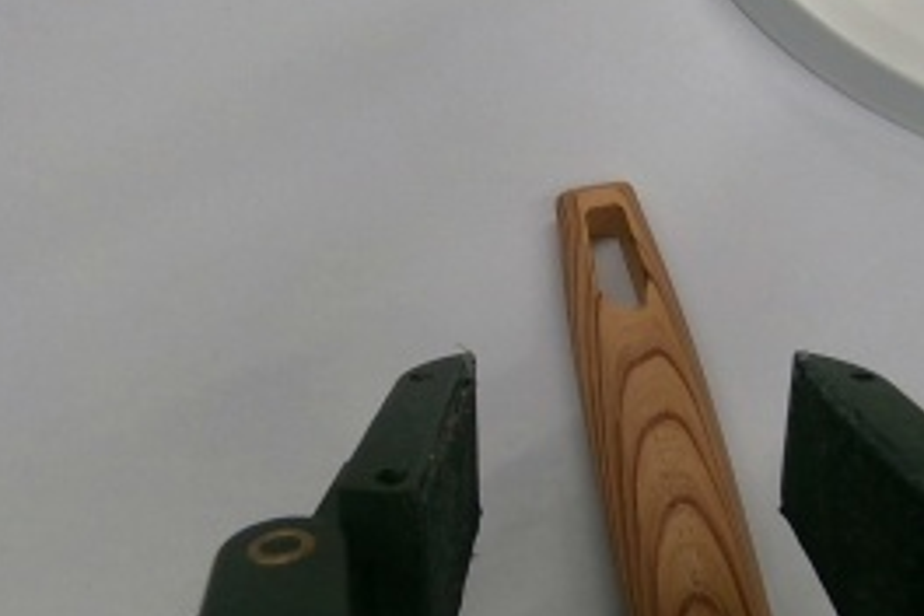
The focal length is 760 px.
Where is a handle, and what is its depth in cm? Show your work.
Position in the image: (670, 477)
Edge pixels: (605, 510), (731, 480)
Size in the image = √((731 - 605)² + (510 - 480)²) = 130 px
Physical size ≈ 2.2 cm
Distance from the camera = focal length × physical size / size in the image = 760 × 2.2 / 130 = 12.9 cm
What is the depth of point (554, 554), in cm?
13.5
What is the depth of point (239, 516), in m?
0.135
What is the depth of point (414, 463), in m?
0.075
